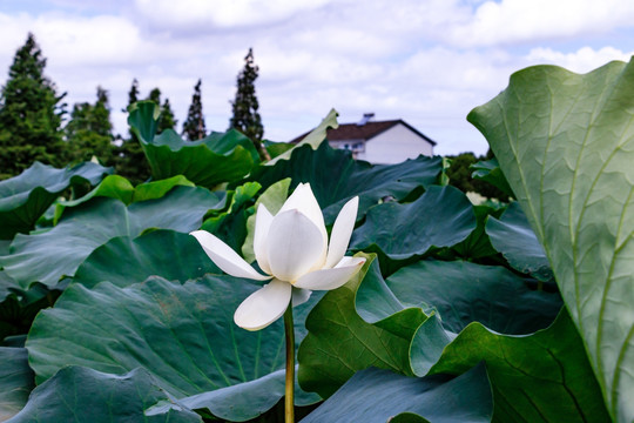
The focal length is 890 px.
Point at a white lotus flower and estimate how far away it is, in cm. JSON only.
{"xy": [289, 256], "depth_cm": 101.3}
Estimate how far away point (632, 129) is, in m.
1.000
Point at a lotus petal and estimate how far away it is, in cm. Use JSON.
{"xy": [226, 256], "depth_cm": 101.7}
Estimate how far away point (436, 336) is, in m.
1.014
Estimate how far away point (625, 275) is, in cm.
99.5
